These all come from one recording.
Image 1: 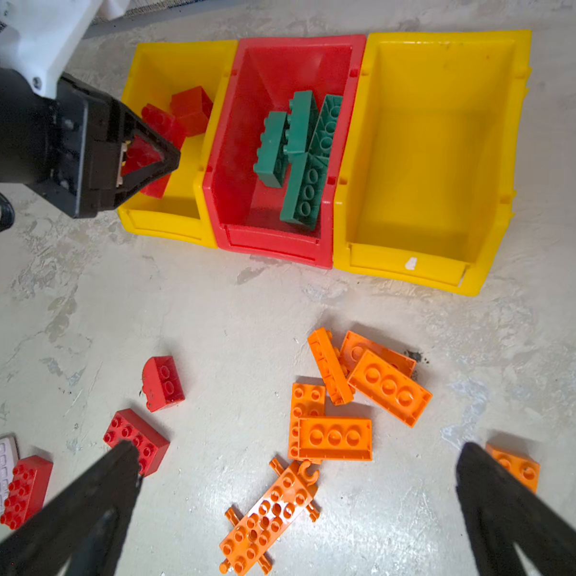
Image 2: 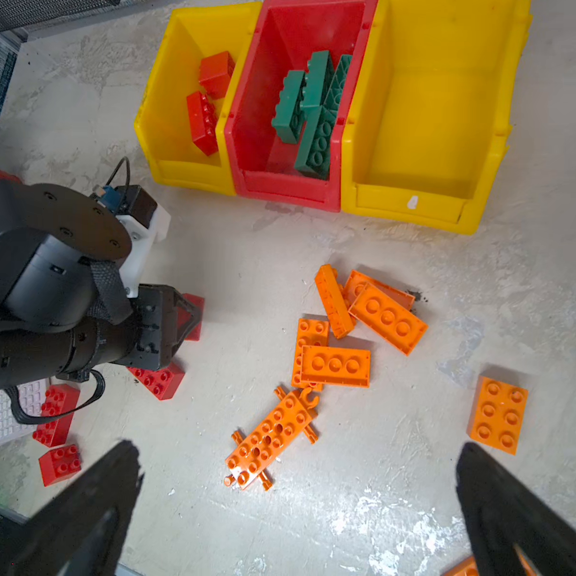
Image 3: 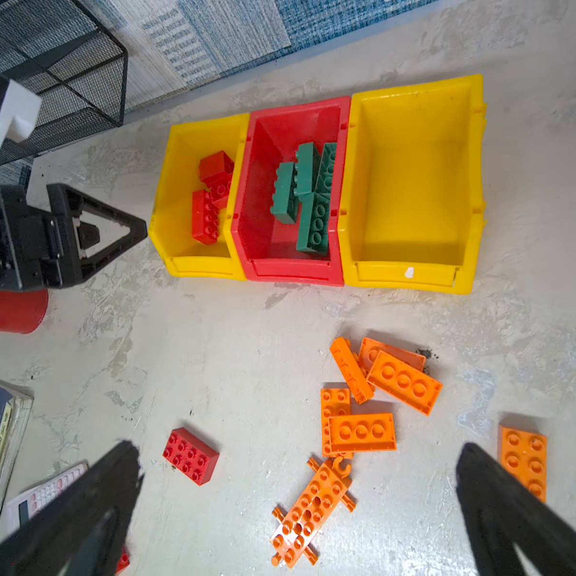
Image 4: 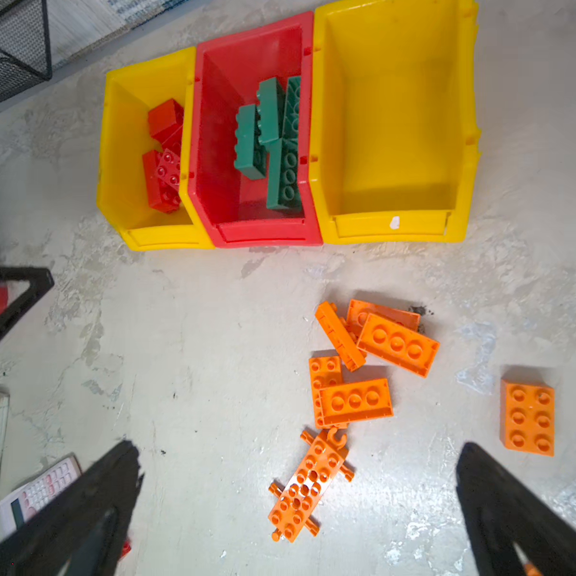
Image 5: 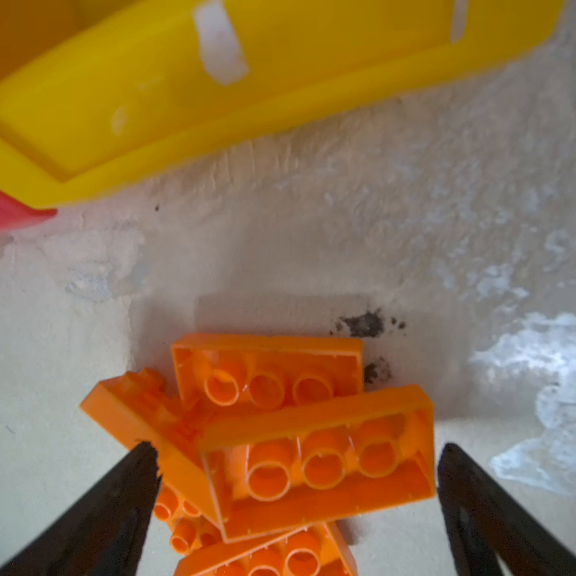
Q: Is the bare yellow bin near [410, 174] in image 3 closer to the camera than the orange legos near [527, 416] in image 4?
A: No
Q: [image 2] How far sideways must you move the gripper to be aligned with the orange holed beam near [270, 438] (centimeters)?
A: 2.3 to the left
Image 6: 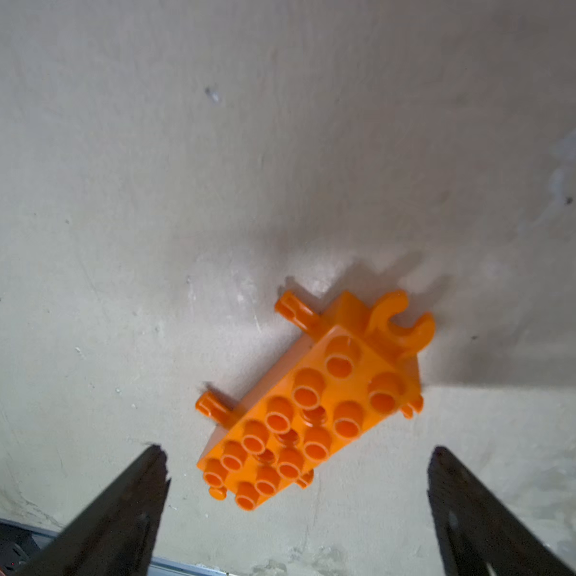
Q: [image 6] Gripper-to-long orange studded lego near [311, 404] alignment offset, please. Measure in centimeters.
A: 0.5 to the right; 1.2 up
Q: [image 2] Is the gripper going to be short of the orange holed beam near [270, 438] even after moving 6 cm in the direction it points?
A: Yes
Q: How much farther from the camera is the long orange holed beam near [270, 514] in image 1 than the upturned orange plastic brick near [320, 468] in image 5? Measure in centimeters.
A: 19.2
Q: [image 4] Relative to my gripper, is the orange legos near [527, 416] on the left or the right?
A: right
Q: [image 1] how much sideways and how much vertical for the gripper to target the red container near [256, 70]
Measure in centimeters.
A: 3.6 to the left; 11.9 up
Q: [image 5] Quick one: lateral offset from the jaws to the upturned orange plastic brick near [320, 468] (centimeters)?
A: 0.8 to the right
